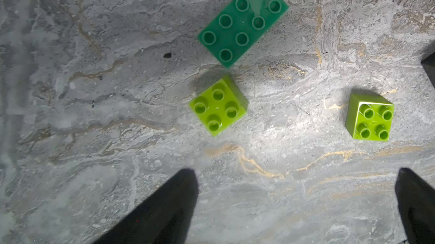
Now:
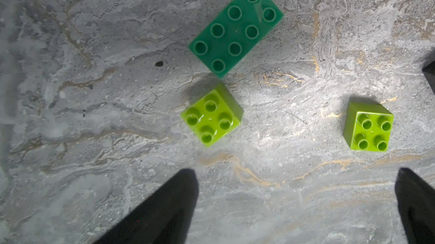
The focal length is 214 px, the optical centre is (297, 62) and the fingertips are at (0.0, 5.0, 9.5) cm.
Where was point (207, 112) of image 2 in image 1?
[214, 101]
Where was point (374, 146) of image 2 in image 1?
[376, 135]
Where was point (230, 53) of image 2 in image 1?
[238, 43]
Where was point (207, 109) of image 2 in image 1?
[214, 98]
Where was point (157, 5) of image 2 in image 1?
out of view
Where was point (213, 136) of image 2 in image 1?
[219, 125]
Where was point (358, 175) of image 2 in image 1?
[360, 166]
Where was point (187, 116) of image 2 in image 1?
[195, 105]
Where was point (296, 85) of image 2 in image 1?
[300, 77]
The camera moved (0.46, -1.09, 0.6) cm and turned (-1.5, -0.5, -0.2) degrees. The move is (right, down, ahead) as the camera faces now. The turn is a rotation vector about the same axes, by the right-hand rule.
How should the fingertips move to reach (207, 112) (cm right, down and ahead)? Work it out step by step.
Same point in image 1: (214, 101)
Lens distortion: small
With the camera's turn undone = (214, 101) rotated by (1.5, 0.5, 0.2) degrees = (216, 95)
Shift in y = 95 − 112 = -17 px
Pixels from centre = 95 − 62 = 33 px
Depth = (focal length × move down − pixels from centre × move ahead) ÷ shift = (214 × (-1.09) − 33 × 0.6) ÷ (-17) = (-233.26 − 19.8) ÷ (-17) = -253.06 ÷ (-17) = 14.9 cm
Right of the camera ≈ -6.3 cm
Down from the camera ≈ 3.3 cm
Offset = (right, down, depth) − fingertips = (-6.3, 3.3, 14.9) − (0.0, 5.0, 9.5) = (-6.3, -1.7, 5.4) cm
Between the fingers? no
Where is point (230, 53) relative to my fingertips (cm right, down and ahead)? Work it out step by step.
Same point in image 1: (238, 43)
Lens distortion: small
With the camera's turn undone = (238, 43) rotated by (1.5, 0.5, 0.2) degrees = (240, 37)
Shift in y = 37 − 53 = -16 px
Pixels from centre = 37 − 62 = -25 px
Depth = (focal length × move down − pixels from centre × move ahead) ÷ shift = (214 × (-1.09) − (-25) × 0.6) ÷ (-16) = (-233.26 − (-15)) ÷ (-16) = -218.26 ÷ (-16) = 13.6 cm
Right of the camera = (x − centre x) × depth ÷ focal length = (230 − 297) × 13.6 ÷ 214 = -4.3 cm
Down from the camera = (y − centre y) × depth ÷ focal length = (53 − 62) × 13.6 ÷ 214 = -0.6 cm
Offset = (right, down, depth) − fingertips = (-4.3, -0.6, 13.6) − (0.0, 5.0, 9.5) = (-4.3, -5.6, 4.1) cm
Between the fingers? no
